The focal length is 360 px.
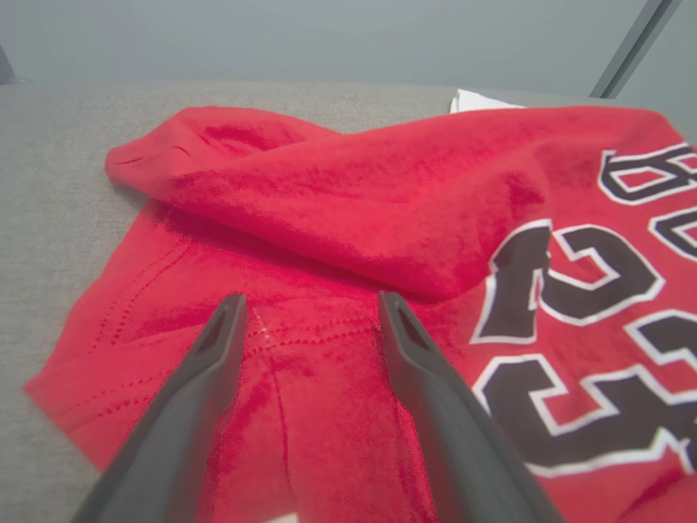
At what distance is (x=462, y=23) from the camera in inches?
20.86

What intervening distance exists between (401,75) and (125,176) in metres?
0.530

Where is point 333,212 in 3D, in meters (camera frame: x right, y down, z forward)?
(-0.005, -0.017, 0.126)

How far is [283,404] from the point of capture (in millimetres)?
95

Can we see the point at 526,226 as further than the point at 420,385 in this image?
Yes

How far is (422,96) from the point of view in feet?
0.853

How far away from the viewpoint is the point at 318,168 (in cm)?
13.0

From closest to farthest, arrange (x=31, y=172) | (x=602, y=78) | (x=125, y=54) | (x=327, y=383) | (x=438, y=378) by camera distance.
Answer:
(x=438, y=378)
(x=327, y=383)
(x=31, y=172)
(x=125, y=54)
(x=602, y=78)

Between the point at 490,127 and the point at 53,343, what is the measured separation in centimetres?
17.0

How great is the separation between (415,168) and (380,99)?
13.3 cm

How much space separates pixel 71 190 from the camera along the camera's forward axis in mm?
145

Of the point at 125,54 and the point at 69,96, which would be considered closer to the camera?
the point at 69,96

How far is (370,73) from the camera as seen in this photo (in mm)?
559

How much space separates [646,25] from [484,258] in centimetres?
72.0

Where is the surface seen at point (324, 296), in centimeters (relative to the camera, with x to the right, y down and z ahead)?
(-0.8, 1.2, 11.9)

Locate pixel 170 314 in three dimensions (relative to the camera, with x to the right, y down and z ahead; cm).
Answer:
(-5.6, 1.7, 10.8)

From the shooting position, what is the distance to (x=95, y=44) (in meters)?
0.461

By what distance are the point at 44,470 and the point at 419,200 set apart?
14.1 centimetres

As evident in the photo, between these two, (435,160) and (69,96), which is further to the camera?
(69,96)

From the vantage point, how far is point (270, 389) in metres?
0.097

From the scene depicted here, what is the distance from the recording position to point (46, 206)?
13.8 cm

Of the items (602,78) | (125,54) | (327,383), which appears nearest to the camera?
(327,383)

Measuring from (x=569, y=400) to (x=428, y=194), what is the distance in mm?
80
